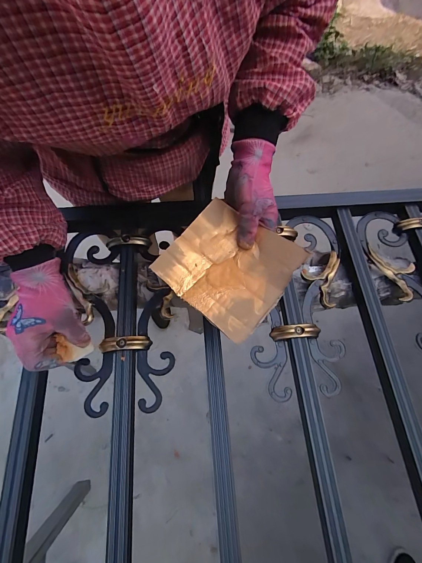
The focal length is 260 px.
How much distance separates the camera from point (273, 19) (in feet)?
0.920

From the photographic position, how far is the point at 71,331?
1.125 feet

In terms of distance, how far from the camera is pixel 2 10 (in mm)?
165

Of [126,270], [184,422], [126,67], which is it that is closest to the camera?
[126,67]

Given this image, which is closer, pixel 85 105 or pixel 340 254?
pixel 85 105

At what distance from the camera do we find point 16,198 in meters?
0.300

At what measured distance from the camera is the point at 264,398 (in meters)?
1.089

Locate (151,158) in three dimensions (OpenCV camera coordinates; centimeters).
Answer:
(-8.9, -18.3, 39.1)

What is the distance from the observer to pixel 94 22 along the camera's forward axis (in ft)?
0.512

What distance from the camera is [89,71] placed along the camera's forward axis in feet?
0.690

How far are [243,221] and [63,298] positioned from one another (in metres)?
0.251

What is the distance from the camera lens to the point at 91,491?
90.4cm

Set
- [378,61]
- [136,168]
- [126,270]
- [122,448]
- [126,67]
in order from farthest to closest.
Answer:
[378,61] > [126,270] > [136,168] > [122,448] > [126,67]

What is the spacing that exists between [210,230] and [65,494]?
3.383 feet

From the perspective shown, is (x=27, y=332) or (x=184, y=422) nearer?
(x=27, y=332)

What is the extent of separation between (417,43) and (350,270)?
241.2cm

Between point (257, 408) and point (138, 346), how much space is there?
0.851 metres

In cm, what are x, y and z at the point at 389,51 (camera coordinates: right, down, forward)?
(116.3, -149.6, 170.4)

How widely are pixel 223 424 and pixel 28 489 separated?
0.265 m

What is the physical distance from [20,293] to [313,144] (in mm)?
1544

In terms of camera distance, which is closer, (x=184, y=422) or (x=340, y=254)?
(x=340, y=254)

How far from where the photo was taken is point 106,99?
0.234 meters

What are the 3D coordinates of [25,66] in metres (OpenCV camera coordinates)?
(-0.137, -0.159, 0.193)
